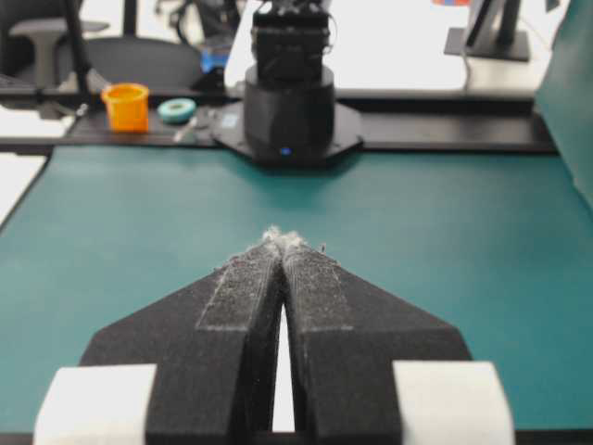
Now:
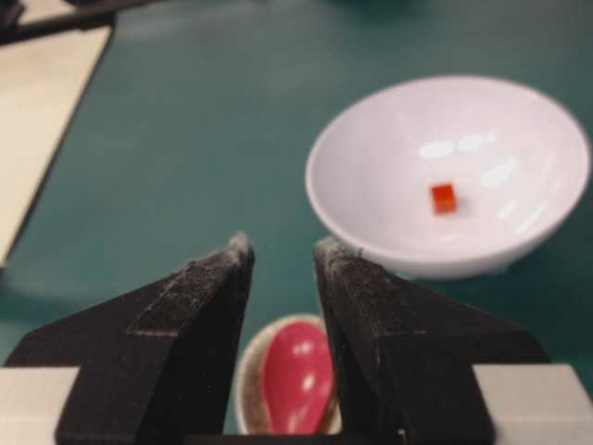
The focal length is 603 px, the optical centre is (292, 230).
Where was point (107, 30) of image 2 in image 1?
[45, 156]
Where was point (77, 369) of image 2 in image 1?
on the gripper
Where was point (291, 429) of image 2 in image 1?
out of view
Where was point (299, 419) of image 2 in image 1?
out of view
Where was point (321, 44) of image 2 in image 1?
[238, 217]
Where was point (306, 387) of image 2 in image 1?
out of view
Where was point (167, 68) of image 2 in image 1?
[96, 207]
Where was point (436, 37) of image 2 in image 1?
[334, 232]
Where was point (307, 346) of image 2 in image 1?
out of view
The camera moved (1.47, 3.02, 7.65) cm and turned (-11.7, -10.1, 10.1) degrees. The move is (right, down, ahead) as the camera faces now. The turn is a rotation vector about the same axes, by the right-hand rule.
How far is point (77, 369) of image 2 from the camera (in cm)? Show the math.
Same point in image 1: it moves with the camera, so can't triangulate
Estimated depth ≈ 8.1 cm
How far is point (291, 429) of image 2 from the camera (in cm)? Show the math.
Same point in image 1: out of view, so can't triangulate
Estimated depth ≈ 29.7 cm
